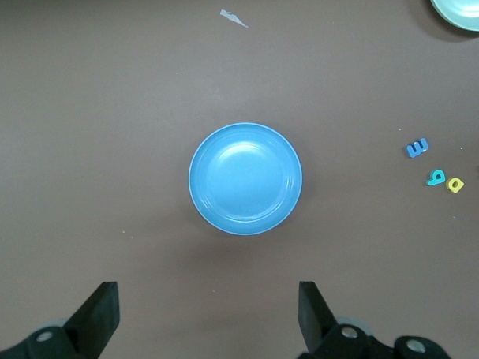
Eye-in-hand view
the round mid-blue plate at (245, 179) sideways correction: right 3.9 centimetres
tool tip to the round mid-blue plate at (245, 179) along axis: 39.0 centimetres
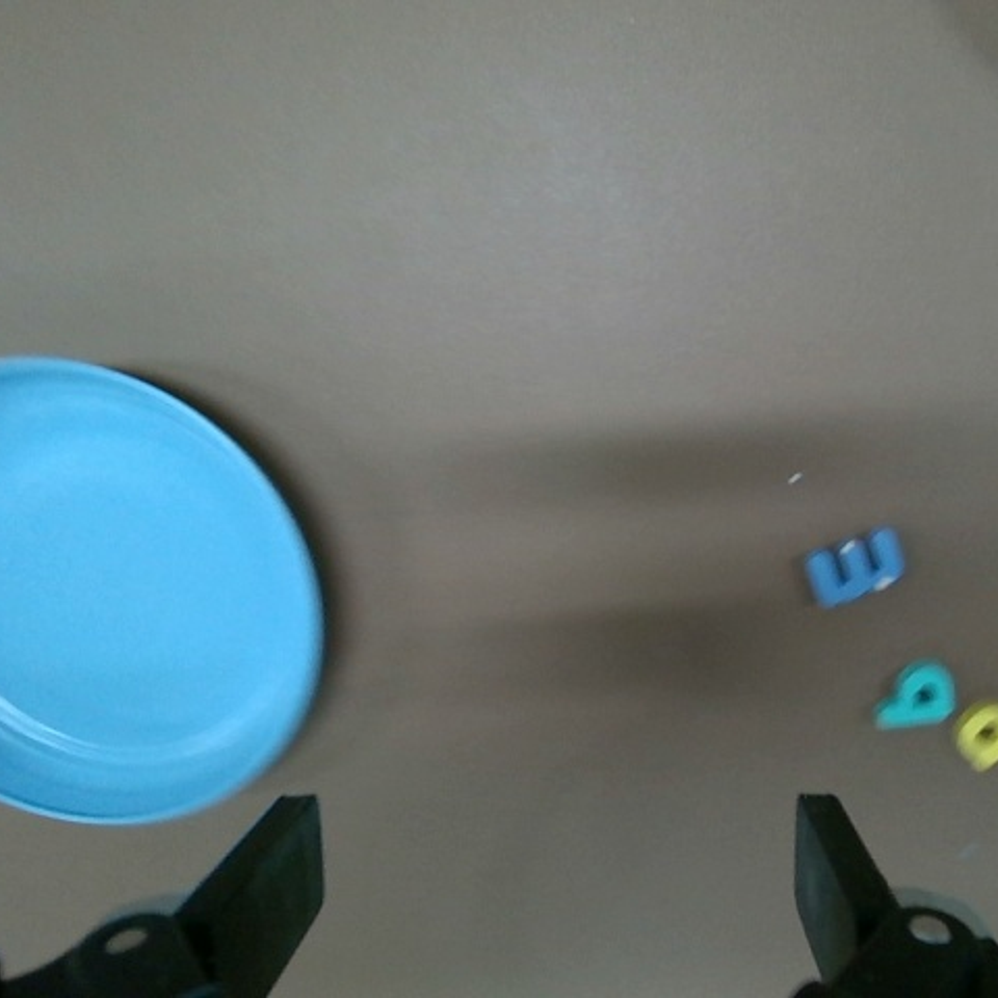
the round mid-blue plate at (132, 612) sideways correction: left 19.6 centimetres
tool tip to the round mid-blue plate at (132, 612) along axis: 18.0 centimetres
